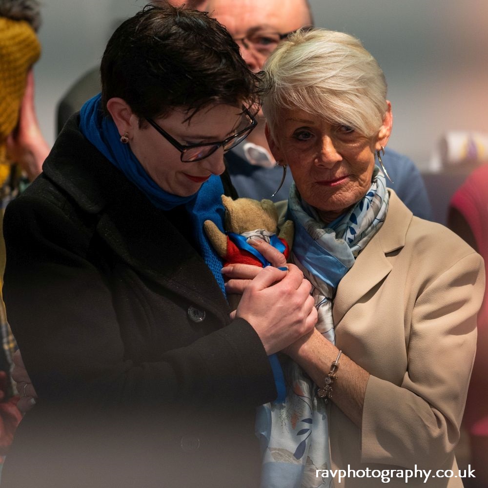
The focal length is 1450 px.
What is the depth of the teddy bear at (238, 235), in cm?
188.3
